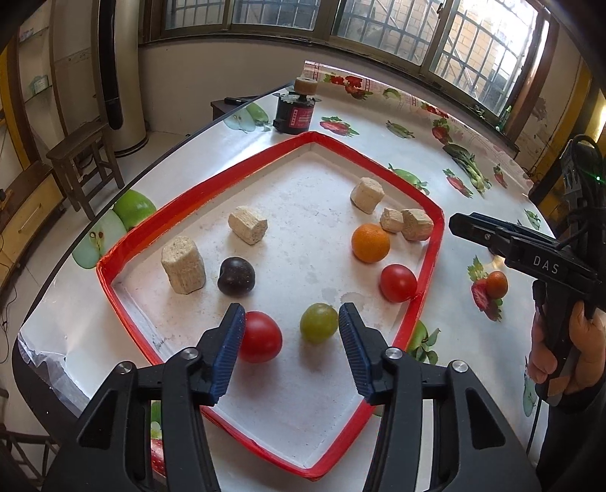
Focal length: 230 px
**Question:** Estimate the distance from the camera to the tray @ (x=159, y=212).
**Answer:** 162 millimeters, roughly.

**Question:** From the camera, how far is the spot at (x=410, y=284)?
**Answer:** Roughly 173 millimeters from the viewpoint.

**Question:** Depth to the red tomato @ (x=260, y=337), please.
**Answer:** I'd estimate 127 millimeters.

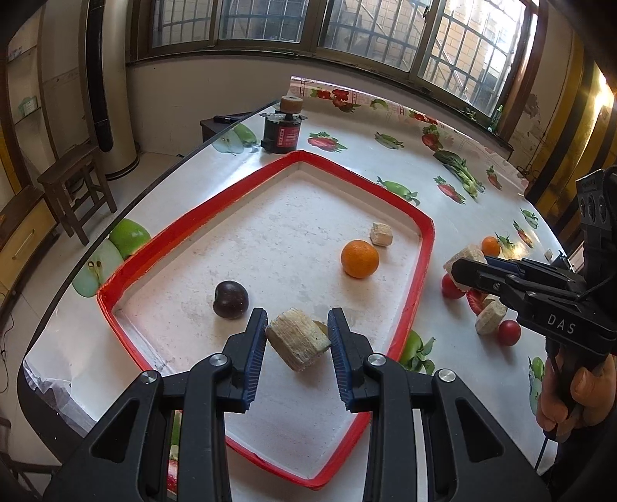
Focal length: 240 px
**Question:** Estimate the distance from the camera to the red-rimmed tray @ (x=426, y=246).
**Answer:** 242 millimeters, roughly.

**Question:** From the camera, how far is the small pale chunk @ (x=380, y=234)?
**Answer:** Roughly 237 millimeters from the viewpoint.

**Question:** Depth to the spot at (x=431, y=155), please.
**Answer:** I'd estimate 516 millimeters.

